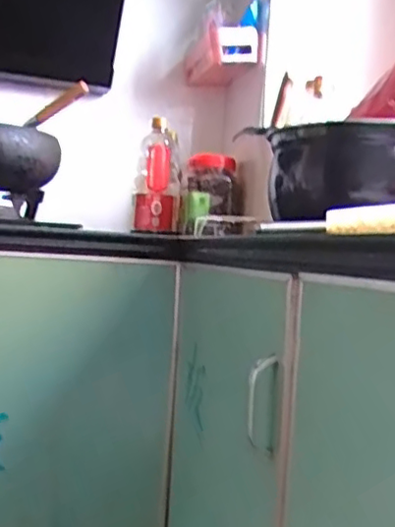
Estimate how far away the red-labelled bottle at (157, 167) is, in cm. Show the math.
Edges: (162, 117), (153, 233)
Real size ≈ 24.0 cm
Size in the image = sqrt((162 - 153)^2 + (233 - 117)^2) = 116 px
Focal length ≈ 640 px
Distance = focal length * real size / size in the image = 640 * 24.0 / 116 = 132.4 cm
